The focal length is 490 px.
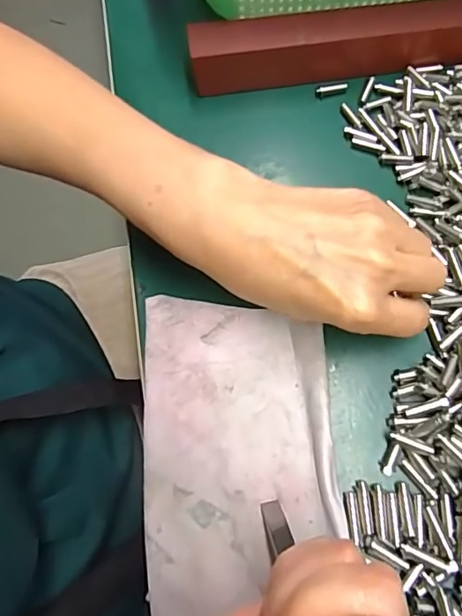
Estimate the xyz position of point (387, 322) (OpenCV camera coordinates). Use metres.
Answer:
(0.067, 0.004, 0.206)

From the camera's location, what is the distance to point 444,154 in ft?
0.881

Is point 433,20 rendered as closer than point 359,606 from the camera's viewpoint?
No

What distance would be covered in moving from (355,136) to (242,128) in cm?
7.6

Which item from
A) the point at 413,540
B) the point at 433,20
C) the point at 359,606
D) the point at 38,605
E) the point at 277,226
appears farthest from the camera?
the point at 38,605

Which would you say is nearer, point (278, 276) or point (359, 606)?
point (359, 606)

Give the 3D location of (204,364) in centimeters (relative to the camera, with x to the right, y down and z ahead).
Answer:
(-1.1, 2.5, 26.3)

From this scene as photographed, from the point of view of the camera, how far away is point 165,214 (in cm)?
22.0

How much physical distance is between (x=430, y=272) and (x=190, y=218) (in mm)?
111

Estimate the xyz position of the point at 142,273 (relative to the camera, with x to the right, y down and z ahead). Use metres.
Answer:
(-0.045, -0.022, 0.274)

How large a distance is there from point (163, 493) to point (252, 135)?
21.0 cm

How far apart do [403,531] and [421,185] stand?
0.178 meters

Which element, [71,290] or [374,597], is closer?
[374,597]

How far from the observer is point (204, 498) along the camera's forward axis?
249 mm

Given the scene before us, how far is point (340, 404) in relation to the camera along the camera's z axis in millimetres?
255

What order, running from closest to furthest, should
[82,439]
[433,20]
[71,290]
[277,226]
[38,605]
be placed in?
[277,226] < [433,20] < [38,605] < [82,439] < [71,290]

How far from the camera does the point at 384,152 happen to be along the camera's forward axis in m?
0.280

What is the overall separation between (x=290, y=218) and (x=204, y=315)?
3.20 inches

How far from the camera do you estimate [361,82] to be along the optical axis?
0.977ft

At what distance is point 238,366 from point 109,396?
0.156 metres

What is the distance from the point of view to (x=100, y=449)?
1.298ft

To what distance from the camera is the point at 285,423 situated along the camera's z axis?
253mm

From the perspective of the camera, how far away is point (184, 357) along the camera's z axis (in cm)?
26.4
